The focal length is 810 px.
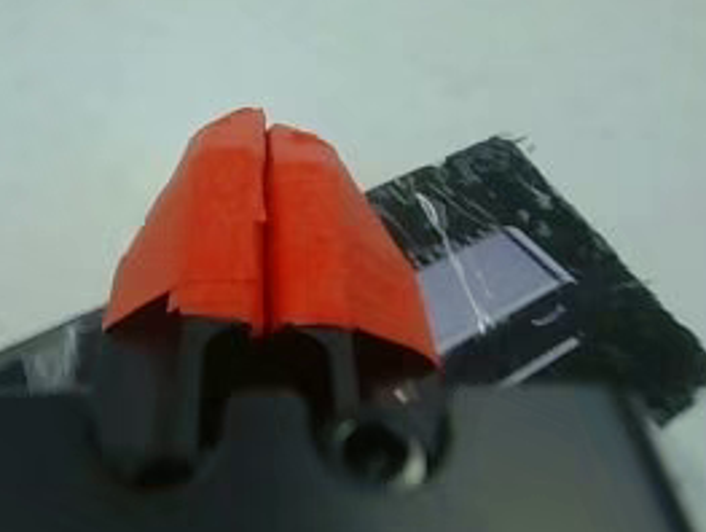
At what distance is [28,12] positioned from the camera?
163mm

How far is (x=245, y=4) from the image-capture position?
18.5 centimetres

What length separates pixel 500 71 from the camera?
20.0 cm

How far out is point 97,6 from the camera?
0.560 ft

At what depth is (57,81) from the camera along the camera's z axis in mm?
155

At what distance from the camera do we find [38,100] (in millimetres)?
152

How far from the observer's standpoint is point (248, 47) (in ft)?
0.581

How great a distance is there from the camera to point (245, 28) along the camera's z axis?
18.0 cm
